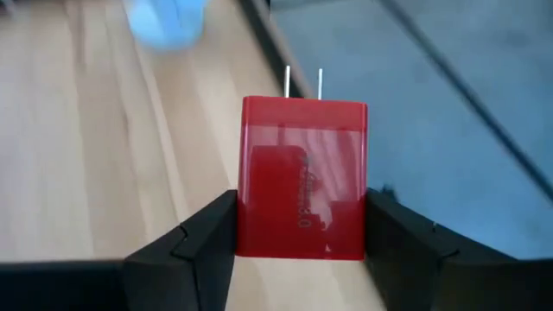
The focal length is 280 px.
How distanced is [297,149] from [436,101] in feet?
5.336

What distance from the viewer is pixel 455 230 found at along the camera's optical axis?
3.801 ft

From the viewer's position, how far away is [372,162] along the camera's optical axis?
1.269 m

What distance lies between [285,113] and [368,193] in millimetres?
41

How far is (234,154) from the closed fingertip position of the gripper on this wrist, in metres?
0.220

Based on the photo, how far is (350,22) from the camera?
67.07 inches

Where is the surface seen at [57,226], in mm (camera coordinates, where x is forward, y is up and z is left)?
(273, -72, 214)

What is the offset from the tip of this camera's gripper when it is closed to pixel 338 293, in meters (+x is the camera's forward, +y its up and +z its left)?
(0.154, -0.113, -0.049)

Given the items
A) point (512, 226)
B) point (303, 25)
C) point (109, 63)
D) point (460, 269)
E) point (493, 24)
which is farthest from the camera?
point (493, 24)

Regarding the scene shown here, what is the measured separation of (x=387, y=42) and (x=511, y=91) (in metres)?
0.725

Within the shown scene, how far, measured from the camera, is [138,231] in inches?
10.90

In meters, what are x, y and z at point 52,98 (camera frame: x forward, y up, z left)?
(0.338, 0.067, 0.271)

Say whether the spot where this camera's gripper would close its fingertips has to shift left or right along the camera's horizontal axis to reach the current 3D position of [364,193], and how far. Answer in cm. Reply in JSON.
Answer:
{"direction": "right", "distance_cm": 2.1}

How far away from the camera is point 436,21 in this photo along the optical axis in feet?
5.794

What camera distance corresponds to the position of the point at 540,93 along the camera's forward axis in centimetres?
153.9

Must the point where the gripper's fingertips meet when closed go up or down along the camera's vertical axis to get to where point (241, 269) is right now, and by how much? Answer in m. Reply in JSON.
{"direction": "down", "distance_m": 0.093}

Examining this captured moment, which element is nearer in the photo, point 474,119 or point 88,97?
point 88,97

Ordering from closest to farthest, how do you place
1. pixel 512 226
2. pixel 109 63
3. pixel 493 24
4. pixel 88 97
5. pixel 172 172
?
pixel 172 172 < pixel 88 97 < pixel 109 63 < pixel 512 226 < pixel 493 24

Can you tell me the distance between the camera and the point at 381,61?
1565 mm

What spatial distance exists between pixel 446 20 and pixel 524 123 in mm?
798

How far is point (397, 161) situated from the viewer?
4.206ft

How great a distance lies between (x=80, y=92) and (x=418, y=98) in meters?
1.510

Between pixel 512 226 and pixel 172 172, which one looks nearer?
pixel 172 172

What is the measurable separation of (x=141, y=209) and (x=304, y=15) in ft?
5.592

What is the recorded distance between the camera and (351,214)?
96 millimetres

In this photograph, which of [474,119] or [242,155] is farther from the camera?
[474,119]

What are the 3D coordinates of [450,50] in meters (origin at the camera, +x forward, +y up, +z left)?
(1.649, 0.612, -1.041)
